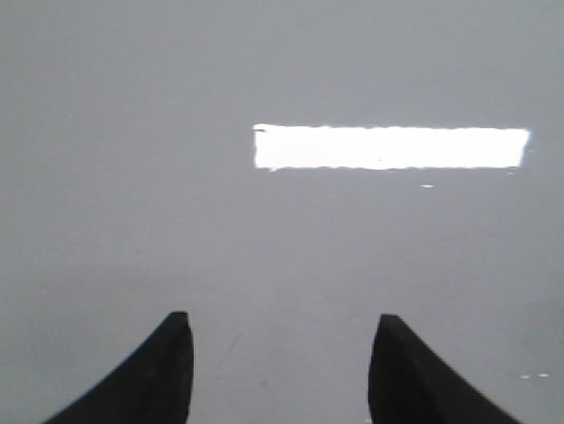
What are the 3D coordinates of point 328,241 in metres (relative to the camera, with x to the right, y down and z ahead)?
(0.022, 0.014, 0.247)

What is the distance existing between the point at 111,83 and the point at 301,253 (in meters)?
0.125

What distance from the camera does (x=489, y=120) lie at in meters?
0.274

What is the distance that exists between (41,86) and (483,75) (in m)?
0.226

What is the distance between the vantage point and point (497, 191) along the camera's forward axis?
263 mm

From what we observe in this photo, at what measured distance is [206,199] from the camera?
0.809 ft

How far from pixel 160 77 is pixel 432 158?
5.63 inches

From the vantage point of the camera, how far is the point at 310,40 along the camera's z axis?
27.6 cm

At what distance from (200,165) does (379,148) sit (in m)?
0.090

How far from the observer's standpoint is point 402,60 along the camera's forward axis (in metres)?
0.279

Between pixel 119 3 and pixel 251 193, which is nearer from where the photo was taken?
pixel 251 193

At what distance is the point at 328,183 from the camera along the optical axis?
0.255 metres

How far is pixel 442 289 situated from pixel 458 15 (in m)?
0.154

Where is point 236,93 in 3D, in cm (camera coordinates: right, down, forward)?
(-2.3, -6.0, 26.3)

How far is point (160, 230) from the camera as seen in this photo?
0.788 ft

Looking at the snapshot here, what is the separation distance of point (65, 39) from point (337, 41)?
0.454 ft

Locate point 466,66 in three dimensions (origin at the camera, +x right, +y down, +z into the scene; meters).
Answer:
(0.100, -0.079, 0.282)

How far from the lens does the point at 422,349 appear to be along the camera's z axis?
3.84 inches

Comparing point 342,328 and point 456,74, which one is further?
point 456,74

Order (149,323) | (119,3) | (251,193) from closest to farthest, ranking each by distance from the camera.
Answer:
(149,323) → (251,193) → (119,3)

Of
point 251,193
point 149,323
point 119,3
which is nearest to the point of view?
point 149,323

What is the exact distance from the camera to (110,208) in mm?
241
